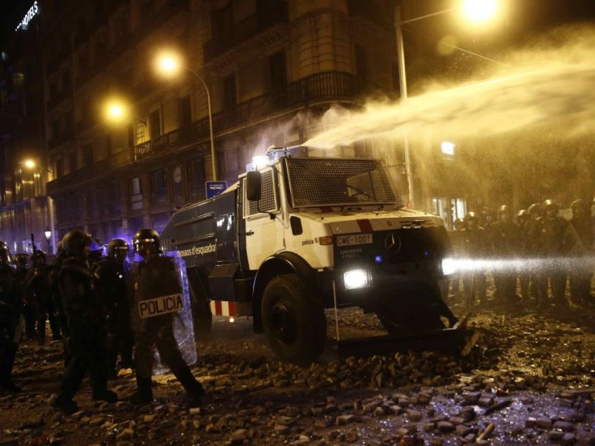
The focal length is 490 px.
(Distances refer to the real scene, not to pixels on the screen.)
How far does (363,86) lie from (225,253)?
1599 centimetres

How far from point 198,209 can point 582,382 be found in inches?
259

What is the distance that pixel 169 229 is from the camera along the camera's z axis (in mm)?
10437

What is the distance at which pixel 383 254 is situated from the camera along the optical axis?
6.20m

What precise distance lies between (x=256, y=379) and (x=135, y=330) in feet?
5.60

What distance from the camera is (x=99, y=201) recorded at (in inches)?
1502

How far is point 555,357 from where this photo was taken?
605cm

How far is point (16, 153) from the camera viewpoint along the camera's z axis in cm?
5206

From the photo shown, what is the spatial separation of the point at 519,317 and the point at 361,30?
17.2 meters

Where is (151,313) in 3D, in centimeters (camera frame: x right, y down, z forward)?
(-157, 97, 522)

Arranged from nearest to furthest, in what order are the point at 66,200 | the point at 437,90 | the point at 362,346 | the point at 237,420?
the point at 237,420, the point at 362,346, the point at 437,90, the point at 66,200

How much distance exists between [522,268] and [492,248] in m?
0.73

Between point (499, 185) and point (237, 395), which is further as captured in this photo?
point (499, 185)

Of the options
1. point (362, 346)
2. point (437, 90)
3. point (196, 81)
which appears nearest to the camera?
point (362, 346)

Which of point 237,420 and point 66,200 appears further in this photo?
point 66,200

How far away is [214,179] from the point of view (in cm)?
1903

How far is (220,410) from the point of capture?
16.6 feet

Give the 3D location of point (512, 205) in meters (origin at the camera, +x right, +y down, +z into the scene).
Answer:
(10.87, -0.86, 25.00)

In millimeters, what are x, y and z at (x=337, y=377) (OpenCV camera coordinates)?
(459, 1790, 5655)

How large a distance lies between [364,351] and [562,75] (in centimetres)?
802

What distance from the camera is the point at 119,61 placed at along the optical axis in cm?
3462

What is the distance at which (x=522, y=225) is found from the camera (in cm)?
1030

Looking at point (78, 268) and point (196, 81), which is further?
point (196, 81)
